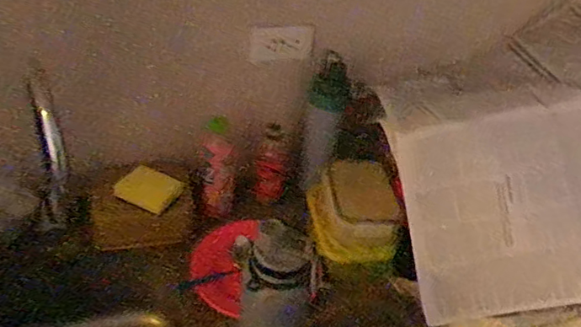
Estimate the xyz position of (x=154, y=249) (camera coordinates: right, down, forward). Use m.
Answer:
(-0.258, 0.163, 1.021)

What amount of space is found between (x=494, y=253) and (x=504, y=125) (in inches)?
8.43

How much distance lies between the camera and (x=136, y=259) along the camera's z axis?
3.364ft

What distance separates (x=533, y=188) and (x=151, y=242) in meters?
0.682

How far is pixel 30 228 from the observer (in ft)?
2.872

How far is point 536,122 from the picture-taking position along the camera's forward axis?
0.919 m

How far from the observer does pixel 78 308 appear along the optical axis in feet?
3.263

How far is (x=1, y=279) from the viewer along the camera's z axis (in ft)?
2.878

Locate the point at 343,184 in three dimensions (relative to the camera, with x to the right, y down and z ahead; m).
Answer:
(0.095, 0.037, 0.962)

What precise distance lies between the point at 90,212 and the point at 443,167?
0.606m

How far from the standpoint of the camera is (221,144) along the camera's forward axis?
1012 millimetres

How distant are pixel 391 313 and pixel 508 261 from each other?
0.694ft

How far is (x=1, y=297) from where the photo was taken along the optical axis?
35.43 inches

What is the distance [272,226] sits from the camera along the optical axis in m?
0.991

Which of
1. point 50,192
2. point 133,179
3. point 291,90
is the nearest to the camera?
point 50,192

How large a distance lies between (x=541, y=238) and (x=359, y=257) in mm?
299

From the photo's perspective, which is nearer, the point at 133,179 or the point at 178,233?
the point at 133,179

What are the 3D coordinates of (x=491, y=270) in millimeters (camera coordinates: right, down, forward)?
(332, 176, 893)

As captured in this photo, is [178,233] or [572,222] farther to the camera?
[178,233]

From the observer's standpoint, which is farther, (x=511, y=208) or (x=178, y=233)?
(x=178, y=233)

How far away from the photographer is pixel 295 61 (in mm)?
1013

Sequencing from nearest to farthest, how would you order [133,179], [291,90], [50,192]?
[50,192], [133,179], [291,90]

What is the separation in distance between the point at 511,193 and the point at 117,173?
65.8 centimetres
